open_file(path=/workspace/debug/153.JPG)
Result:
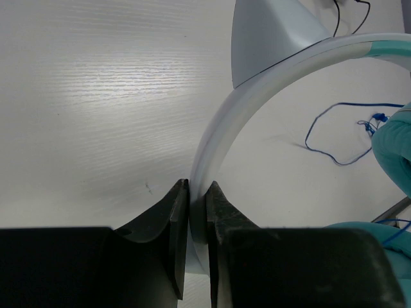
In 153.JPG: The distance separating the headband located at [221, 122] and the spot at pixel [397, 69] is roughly 63.4 centimeters.
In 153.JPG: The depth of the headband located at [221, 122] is 11.4 centimeters.
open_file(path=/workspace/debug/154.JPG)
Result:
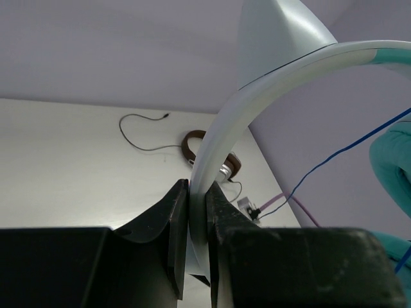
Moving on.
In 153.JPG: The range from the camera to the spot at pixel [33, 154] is 20.6 centimeters.
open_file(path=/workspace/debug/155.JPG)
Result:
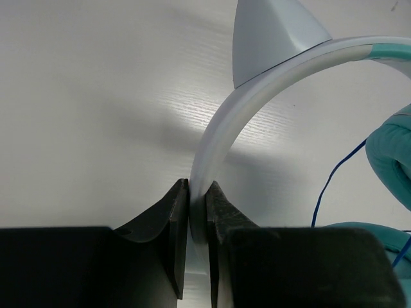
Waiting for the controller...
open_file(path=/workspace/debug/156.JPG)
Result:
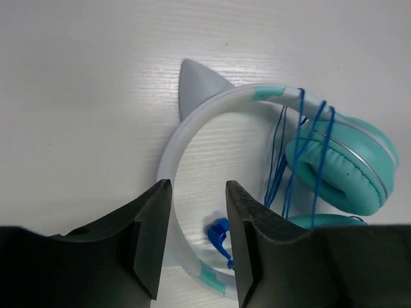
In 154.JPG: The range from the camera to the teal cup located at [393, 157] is 13.3 centimeters.
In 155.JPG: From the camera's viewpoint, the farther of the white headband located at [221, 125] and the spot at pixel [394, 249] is the spot at pixel [394, 249].
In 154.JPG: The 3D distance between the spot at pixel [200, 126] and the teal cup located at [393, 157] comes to 79.7 centimeters.
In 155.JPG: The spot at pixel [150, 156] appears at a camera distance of 23.8 centimeters.
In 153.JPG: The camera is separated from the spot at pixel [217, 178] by 30.1 centimeters.
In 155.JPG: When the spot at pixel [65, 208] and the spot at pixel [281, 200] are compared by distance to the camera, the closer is the spot at pixel [65, 208].
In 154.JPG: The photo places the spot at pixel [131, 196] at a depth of 61.7 centimeters.
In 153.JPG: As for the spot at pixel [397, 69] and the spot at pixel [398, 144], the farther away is the spot at pixel [397, 69].
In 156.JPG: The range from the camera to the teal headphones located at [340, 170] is 18.2 centimeters.
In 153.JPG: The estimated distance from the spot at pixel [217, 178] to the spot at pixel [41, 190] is 17.8 centimeters.
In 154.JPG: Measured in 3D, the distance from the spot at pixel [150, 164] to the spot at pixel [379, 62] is 63.8 centimeters.
